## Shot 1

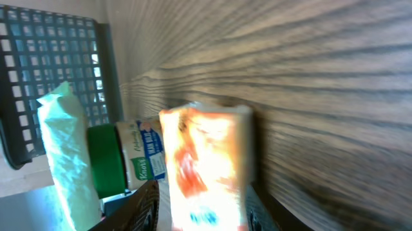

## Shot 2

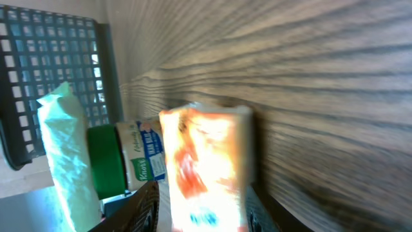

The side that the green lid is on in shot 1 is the left.
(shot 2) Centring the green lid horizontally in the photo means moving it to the right.
